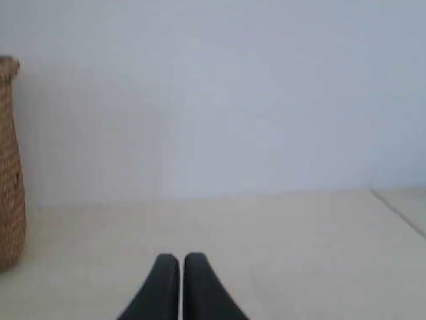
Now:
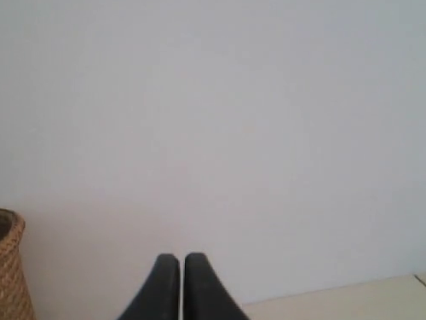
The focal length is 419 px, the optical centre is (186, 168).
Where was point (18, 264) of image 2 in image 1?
[10, 103]
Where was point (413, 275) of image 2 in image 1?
[371, 189]
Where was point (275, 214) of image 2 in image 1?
[255, 111]
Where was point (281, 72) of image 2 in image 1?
out of view
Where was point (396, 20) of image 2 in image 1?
out of view
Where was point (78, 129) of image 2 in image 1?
out of view
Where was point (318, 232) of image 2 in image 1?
[292, 135]
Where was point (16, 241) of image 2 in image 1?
[11, 76]
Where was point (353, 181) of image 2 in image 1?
[330, 87]
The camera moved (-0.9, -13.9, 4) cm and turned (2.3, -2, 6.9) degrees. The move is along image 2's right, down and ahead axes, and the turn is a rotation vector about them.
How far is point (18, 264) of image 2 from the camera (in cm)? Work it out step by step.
Same point in image 1: (10, 103)
Lens distortion: small
Corrected for the turn = (10, 103) rotated by (-2.3, 2, -6.9) degrees = (22, 141)
Parallax in y = 141 − 264 = -123 px
Pixels from centre = 141 − 168 = -27 px
Depth = (focal length × move down − pixels from centre × move ahead) ÷ parallax = (419 × (-13.9) − (-27) × 4) ÷ (-123) = (-5824.1 − (-108)) ÷ (-123) = -5716.1 ÷ (-123) = 46.5 cm
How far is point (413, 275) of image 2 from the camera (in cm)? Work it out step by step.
Same point in image 1: (371, 189)
Lens distortion: small
Corrected for the turn = (371, 189) rotated by (-2.3, 2, -6.9) degrees = (391, 183)
Parallax in y = 183 − 275 = -92 px
Pixels from centre = 183 − 168 = 15 px
Depth = (focal length × move down − pixels from centre × move ahead) ÷ parallax = (419 × (-13.9) − 15 × 4) ÷ (-92) = (-5824.1 − 60) ÷ (-92) = -5884.1 ÷ (-92) = 64.0 cm
